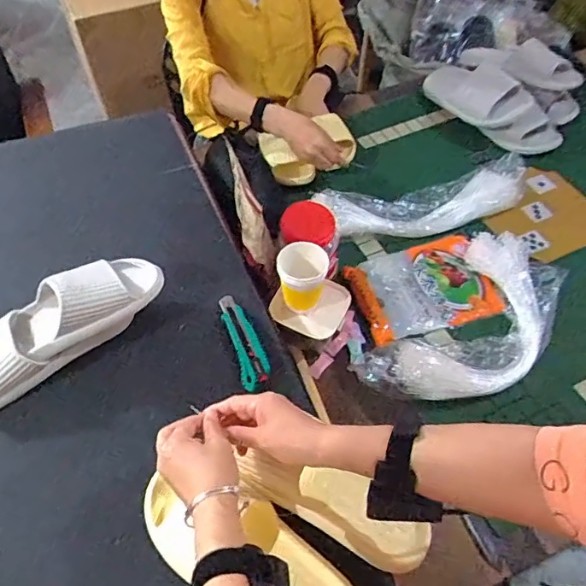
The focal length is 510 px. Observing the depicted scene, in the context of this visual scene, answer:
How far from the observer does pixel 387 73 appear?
1.489m

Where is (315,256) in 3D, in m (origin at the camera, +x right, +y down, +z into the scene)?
(0.034, -0.054, 0.759)

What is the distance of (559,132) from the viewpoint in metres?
1.088

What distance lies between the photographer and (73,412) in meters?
0.648

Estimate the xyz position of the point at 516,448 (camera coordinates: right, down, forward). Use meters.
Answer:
(0.175, 0.122, 0.402)

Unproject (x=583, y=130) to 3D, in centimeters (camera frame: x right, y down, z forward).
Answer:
(63.2, -35.4, 111.4)

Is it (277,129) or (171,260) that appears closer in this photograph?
(171,260)

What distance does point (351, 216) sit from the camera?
946mm

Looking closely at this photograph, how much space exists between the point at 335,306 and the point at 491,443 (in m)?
0.413

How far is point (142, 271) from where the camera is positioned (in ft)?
2.346

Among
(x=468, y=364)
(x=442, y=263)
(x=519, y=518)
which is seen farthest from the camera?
(x=442, y=263)

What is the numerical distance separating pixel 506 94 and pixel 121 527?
1044 millimetres

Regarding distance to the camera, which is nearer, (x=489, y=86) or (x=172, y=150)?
(x=172, y=150)

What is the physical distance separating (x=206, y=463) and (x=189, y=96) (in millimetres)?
815

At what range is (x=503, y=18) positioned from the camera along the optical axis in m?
1.418

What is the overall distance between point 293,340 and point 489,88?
0.683 metres

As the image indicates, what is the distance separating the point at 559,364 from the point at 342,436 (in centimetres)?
46.2

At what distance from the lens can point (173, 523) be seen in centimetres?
54.9

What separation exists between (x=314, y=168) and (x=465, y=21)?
0.729m

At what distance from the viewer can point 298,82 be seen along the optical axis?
1215 mm

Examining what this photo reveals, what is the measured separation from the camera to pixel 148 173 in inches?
36.86

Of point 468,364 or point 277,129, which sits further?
point 277,129

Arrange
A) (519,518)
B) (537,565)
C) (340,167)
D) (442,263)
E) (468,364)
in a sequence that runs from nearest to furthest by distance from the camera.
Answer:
(519,518) → (537,565) → (468,364) → (442,263) → (340,167)
